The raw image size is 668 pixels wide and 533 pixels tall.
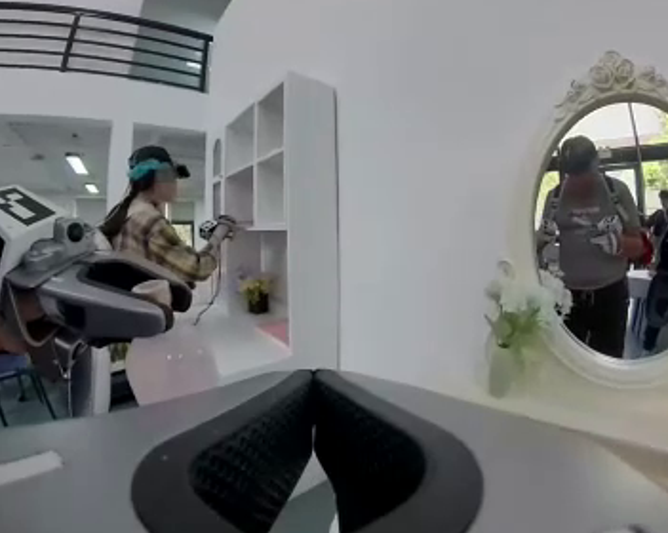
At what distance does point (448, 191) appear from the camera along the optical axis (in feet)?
2.855

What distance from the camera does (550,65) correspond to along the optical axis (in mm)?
553

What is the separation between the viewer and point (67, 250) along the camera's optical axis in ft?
0.615

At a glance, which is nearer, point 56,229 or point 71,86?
point 56,229

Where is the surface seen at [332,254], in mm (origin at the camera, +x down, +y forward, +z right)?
(-55, 1299, -8)

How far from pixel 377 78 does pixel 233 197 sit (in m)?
1.098

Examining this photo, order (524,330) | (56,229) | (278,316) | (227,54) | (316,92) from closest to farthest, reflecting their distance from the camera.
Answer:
(56,229) → (524,330) → (316,92) → (278,316) → (227,54)

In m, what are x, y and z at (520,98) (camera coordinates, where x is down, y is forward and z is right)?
(-0.450, 0.642, 0.532)

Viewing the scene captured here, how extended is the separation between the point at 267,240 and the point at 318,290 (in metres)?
0.731

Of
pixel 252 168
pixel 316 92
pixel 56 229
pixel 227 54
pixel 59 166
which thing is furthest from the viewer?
pixel 59 166

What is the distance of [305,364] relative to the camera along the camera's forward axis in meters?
1.301

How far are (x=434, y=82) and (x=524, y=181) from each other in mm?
477

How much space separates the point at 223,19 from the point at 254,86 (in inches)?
71.73

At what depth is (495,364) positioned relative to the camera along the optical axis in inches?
29.65

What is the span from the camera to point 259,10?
181.1 centimetres

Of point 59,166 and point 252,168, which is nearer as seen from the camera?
point 252,168

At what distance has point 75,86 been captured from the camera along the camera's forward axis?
7.015 ft

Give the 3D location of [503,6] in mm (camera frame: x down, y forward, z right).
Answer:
(-765, 594, 538)

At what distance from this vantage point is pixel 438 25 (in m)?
0.774

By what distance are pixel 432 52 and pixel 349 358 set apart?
130.0 cm

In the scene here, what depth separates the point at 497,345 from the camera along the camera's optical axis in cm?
72.8

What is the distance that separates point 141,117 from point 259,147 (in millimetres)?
2542
